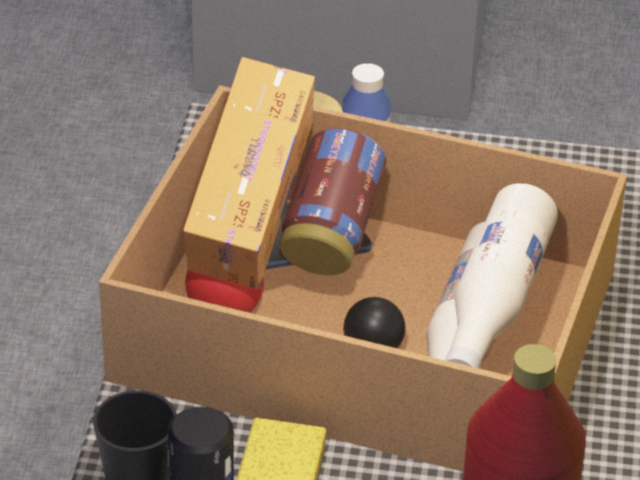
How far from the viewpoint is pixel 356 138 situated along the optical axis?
80.66 inches

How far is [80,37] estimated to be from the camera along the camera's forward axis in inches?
139.43

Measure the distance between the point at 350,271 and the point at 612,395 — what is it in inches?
11.14

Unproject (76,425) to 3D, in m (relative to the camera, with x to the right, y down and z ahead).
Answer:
(-0.314, 0.239, 2.898)

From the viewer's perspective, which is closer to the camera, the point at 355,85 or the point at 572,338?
the point at 572,338

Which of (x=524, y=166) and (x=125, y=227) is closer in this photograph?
(x=524, y=166)

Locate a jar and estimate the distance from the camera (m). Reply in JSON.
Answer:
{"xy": [332, 201], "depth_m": 2.015}

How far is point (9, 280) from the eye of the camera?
3.107 metres

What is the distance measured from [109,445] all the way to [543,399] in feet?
1.327

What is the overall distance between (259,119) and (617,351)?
1.303 feet

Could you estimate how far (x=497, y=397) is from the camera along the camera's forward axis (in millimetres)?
1635

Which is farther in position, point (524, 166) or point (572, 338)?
point (524, 166)

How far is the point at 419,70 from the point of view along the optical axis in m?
3.350

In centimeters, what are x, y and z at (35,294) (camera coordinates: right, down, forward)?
(-39.0, 7.5, 308.6)

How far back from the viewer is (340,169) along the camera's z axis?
2.031 meters

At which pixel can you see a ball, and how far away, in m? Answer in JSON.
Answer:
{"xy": [375, 322], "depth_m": 2.010}

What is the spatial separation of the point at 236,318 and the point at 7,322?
3.867 feet

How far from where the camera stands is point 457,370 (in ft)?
6.144

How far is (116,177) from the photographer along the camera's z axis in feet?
10.764
